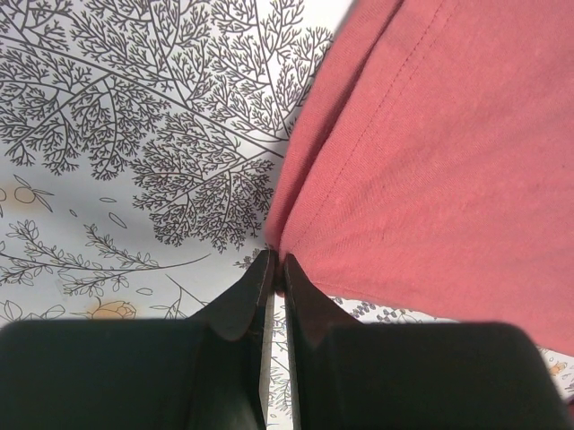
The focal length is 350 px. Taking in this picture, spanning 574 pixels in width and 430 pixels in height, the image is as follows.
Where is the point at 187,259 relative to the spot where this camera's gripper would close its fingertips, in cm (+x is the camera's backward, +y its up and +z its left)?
(-1.1, -0.1, 4.1)

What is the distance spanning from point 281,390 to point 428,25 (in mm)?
213

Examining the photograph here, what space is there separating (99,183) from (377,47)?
11.7cm

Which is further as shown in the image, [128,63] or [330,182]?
[330,182]

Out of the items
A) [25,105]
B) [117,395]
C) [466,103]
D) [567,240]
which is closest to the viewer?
[117,395]

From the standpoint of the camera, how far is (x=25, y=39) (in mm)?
107

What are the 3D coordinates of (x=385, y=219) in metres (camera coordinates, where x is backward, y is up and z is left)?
(-0.167, -0.001, -0.050)

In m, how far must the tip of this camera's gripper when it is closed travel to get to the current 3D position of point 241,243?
0.022

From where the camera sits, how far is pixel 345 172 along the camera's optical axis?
15.0 cm

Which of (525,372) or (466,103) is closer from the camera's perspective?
(525,372)

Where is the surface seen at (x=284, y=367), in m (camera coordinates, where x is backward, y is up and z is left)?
(-0.214, -0.091, -0.003)

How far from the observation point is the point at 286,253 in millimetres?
151

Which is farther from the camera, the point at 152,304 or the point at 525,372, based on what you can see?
the point at 152,304

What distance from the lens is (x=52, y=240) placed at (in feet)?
0.464

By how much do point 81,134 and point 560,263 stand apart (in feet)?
0.880

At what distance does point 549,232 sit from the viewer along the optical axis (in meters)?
0.200

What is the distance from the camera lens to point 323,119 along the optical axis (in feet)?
0.456

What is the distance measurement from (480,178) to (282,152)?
100mm

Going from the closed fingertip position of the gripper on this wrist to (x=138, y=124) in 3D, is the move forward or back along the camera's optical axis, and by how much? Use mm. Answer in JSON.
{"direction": "back", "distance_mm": 22}

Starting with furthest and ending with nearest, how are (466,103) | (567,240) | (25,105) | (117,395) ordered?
(567,240) > (466,103) > (25,105) > (117,395)

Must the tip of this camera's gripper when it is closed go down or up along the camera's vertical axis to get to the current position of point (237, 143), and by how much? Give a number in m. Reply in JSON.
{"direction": "up", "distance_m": 0.047}

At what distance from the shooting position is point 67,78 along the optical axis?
0.115 metres

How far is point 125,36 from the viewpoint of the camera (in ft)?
0.370

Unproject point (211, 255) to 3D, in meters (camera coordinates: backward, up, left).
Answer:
(-0.162, -0.017, 0.032)

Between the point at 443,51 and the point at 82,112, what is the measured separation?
13.6 cm

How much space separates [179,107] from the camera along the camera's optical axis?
0.127 metres

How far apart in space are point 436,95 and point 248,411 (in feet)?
0.445
